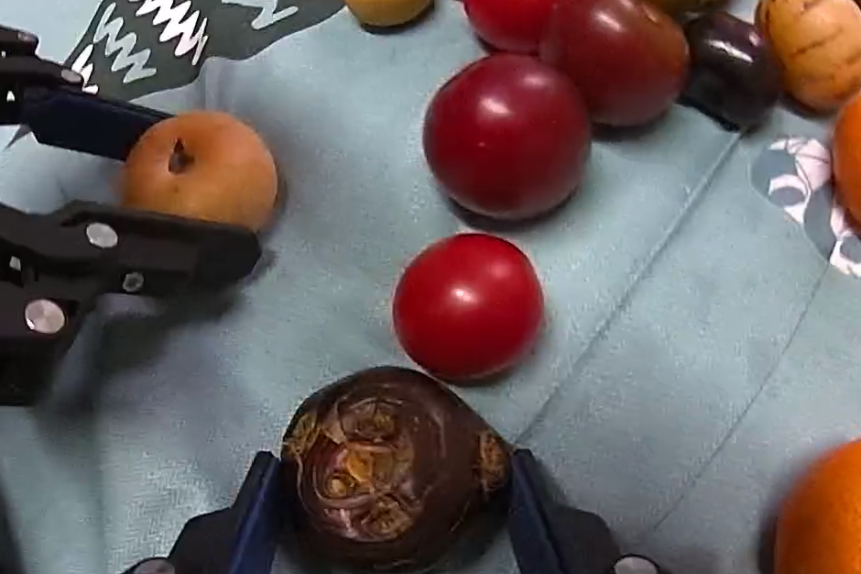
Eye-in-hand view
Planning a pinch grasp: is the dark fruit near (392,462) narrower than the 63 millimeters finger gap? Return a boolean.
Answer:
true
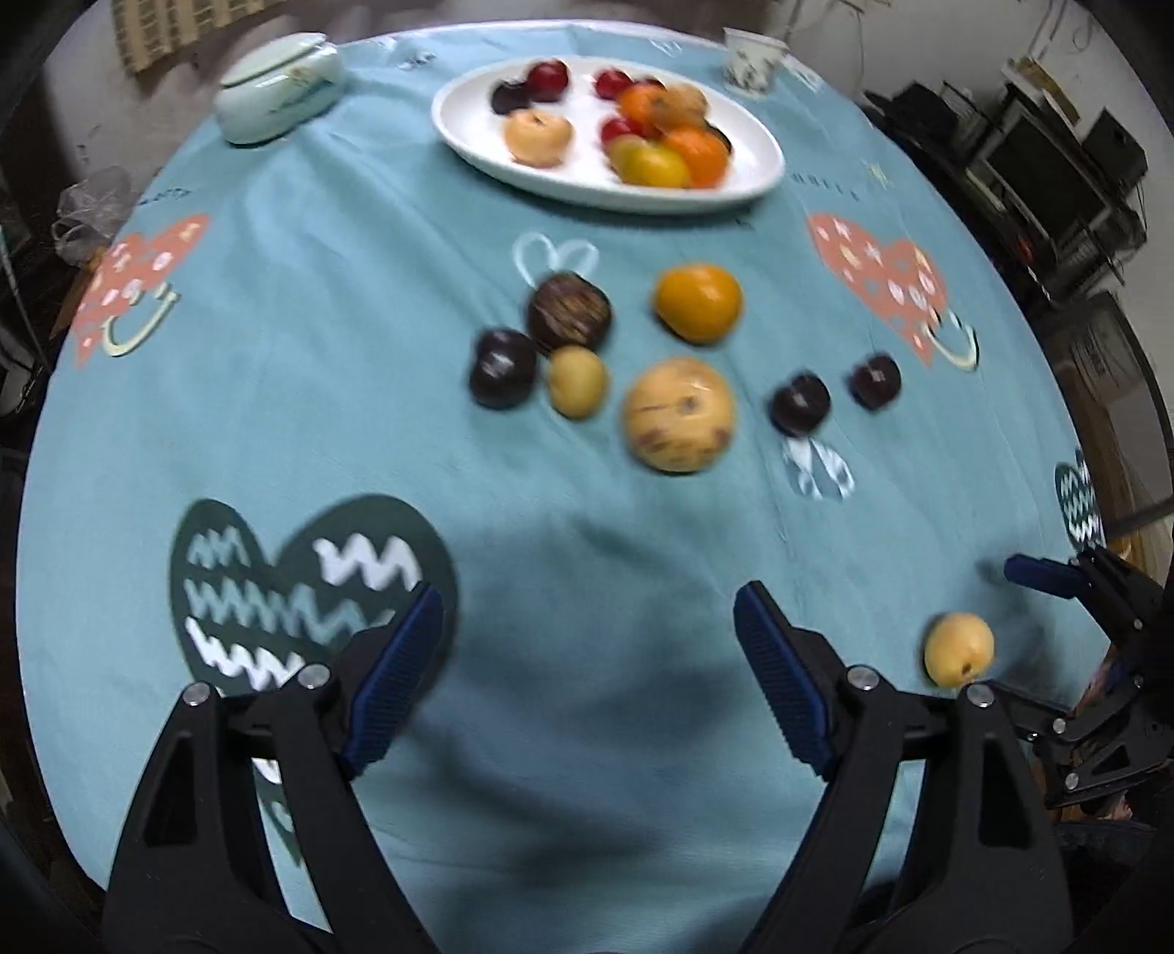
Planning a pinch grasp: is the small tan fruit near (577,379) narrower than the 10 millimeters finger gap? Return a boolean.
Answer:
false
